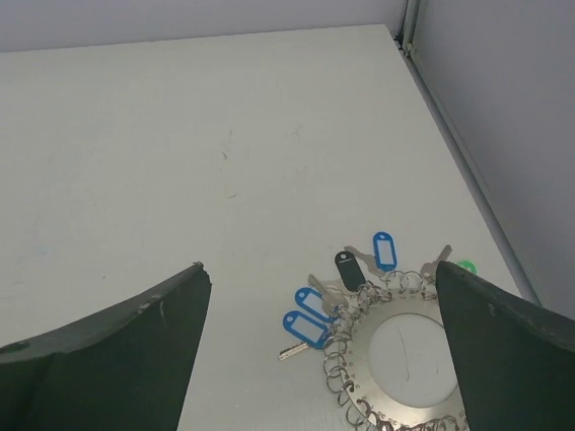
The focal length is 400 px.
Q: Turn the image a quarter turn counterclockwise. Which of the blue tag at <383, 243> or the small key at <302, 346> would then be further left?
A: the blue tag
Q: Turning the camera which way, left or right, would succeed in moving the blue tag at <383, 243> toward the centre of the frame?
A: right
